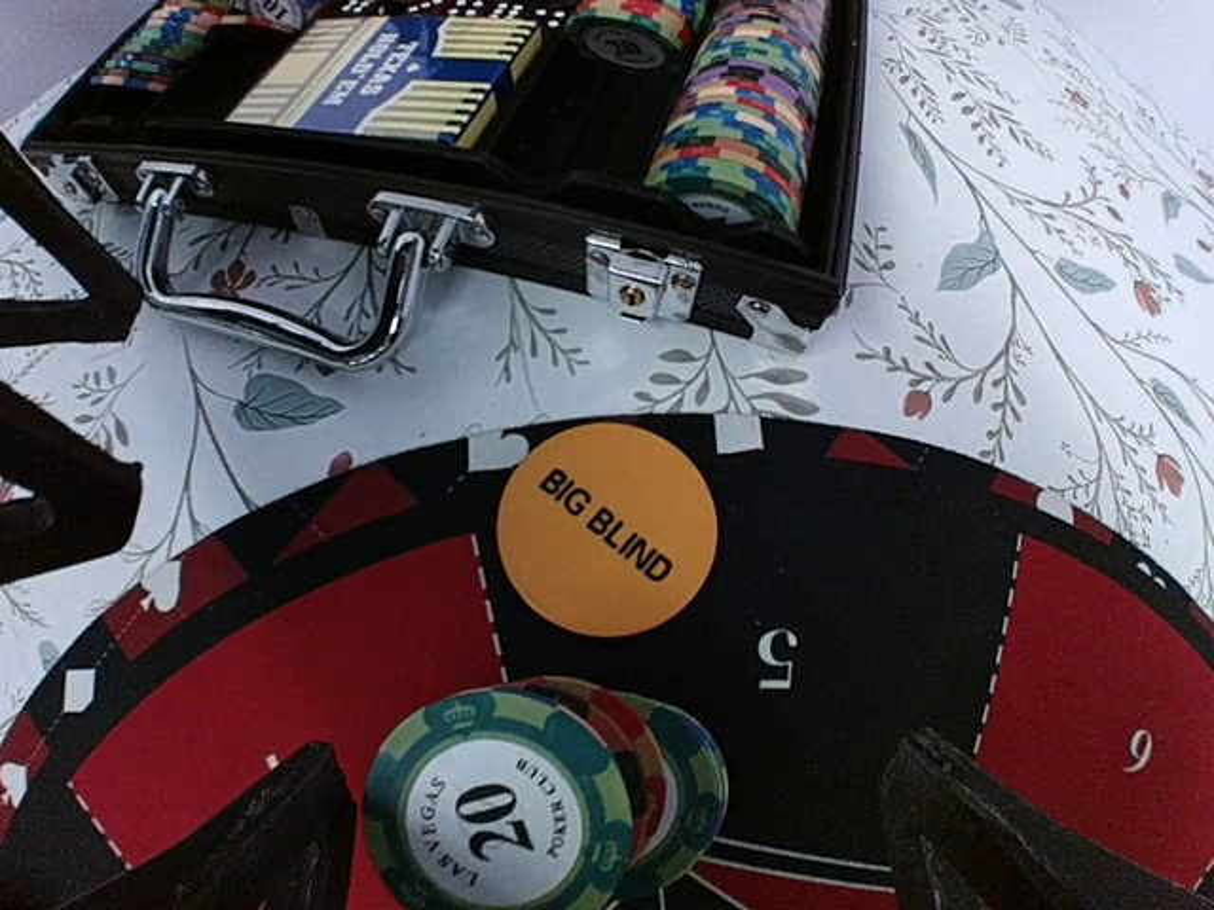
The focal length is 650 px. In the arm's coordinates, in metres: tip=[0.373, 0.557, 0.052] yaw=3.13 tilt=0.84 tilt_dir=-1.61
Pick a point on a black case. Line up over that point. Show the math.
Black case: at (327, 181)
Where the gripper would land: (618, 781)
Error right in the picture ≈ -0.073 m
Error up in the picture ≈ 0.135 m
Picture right, in the arm's axes = (cos(yaw), sin(yaw)) = (cos(3.13), sin(3.13)) = (-1.000, 0.012)
Picture up, in the arm's axes = (-sin(yaw), cos(yaw)) = (-0.012, -1.000)
Move = error right × picture right + error up × picture up = -0.073 × (-1.000, 0.012) + 0.135 × (-0.012, -1.000) = (0.071, -0.136) m
Target = tip + move = (0.373, 0.557) + (0.071, -0.136) = (0.444, 0.421) m
Distance to move = √(0.071² + (-0.136)²) = 0.153 m
Already lined up (within 0.02 m)? 0.153 ≥ 0.02, so no
